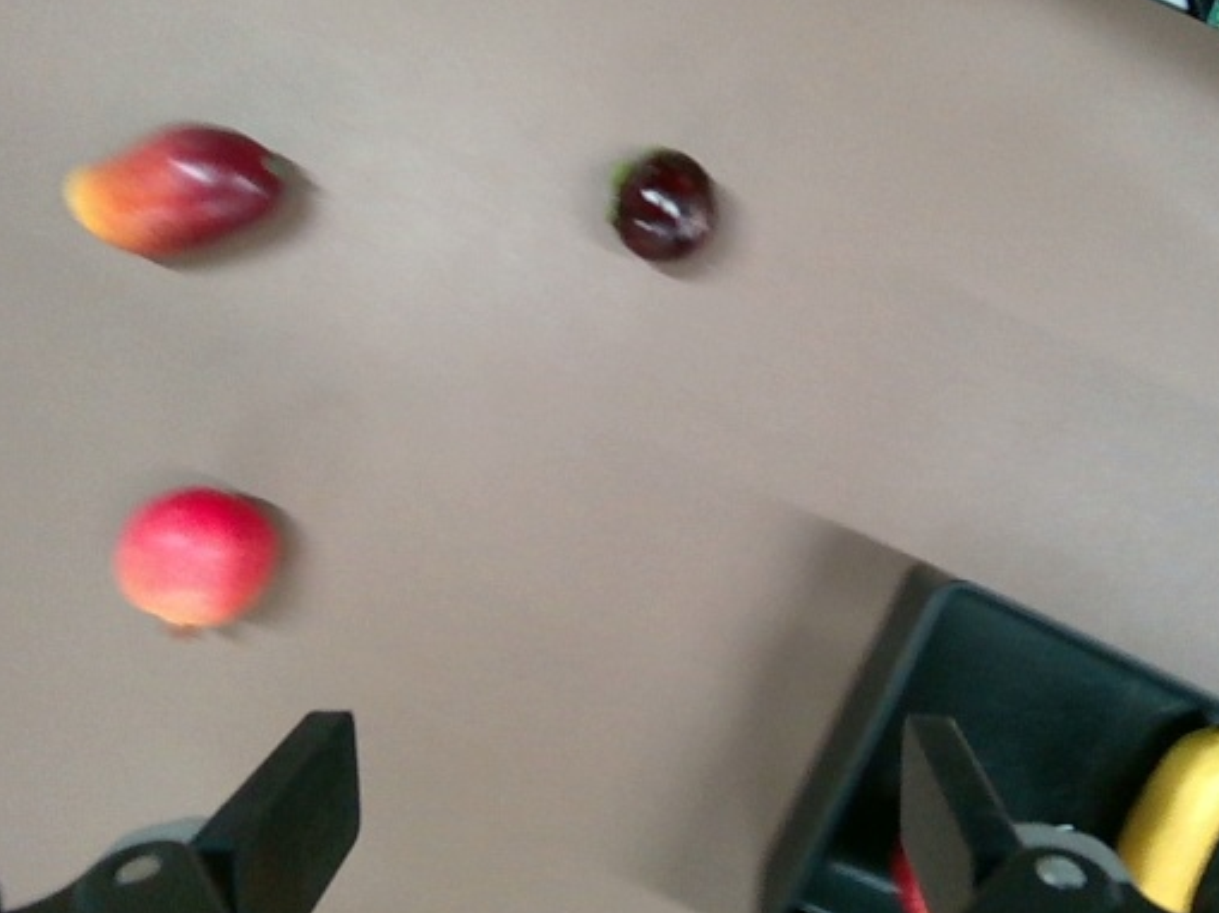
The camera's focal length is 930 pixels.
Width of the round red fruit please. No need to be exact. 8 centimeters
